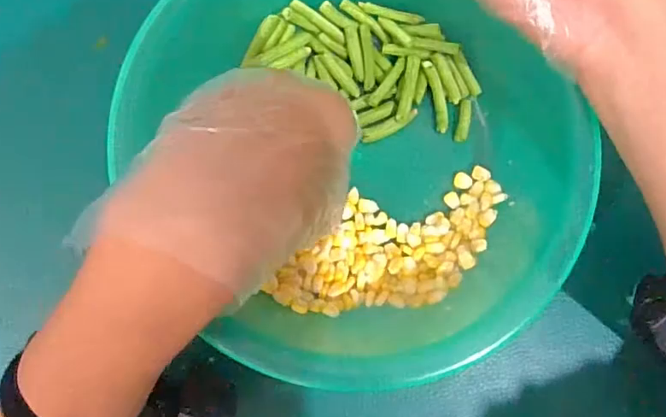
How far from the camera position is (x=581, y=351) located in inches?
11.58

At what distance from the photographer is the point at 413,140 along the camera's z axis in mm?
308

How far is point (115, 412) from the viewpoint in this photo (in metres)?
0.19

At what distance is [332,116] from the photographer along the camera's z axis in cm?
22.0

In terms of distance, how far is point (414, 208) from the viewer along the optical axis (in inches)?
11.92
